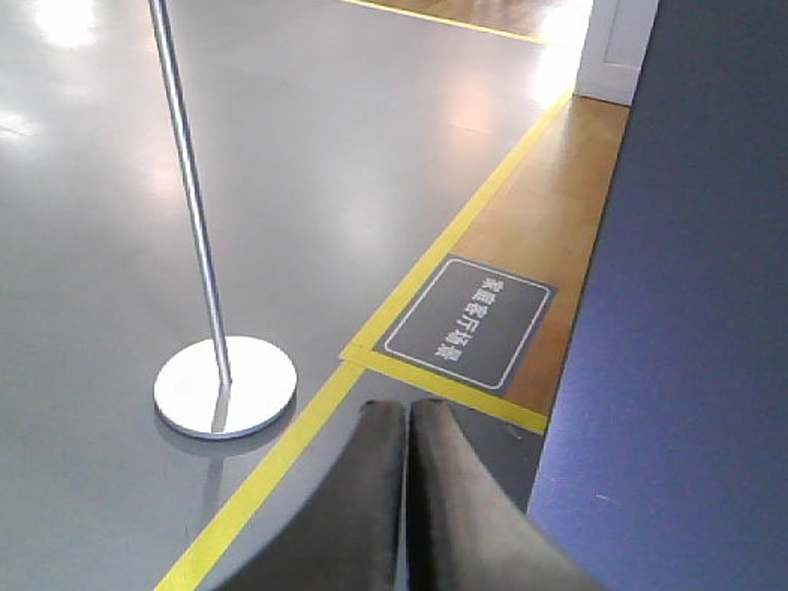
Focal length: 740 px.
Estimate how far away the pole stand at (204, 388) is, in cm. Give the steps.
Real span ~ 27.3 cm
Edges: (155, 388), (294, 388)
Apparent span = 294 - 155 = 139 px
Distance = focal length * real span / apparent span = 740 * 27.3 / 139 = 145.3 cm
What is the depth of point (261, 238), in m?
2.016
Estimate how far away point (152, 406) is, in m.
1.479
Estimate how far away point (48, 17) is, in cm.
353.0
